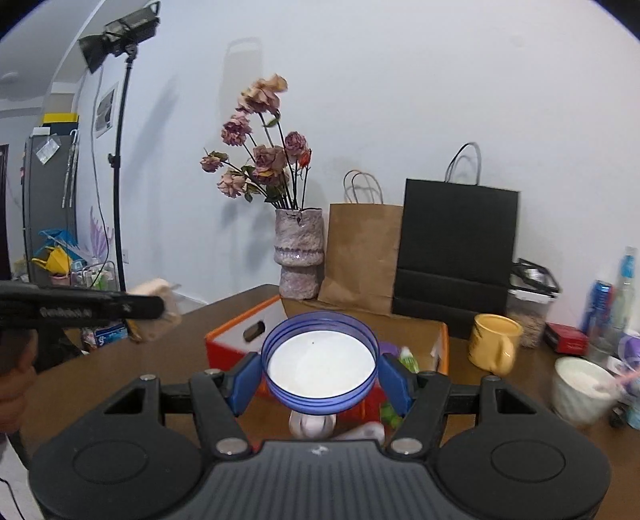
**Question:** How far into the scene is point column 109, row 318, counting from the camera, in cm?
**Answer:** 15 cm

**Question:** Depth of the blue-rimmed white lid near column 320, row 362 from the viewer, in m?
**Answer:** 0.15 m

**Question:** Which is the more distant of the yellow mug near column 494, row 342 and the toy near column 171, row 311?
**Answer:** the yellow mug

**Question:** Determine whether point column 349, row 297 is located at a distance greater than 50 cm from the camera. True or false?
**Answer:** true

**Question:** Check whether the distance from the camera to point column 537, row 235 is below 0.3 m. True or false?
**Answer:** false

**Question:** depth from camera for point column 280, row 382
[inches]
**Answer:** 5 in

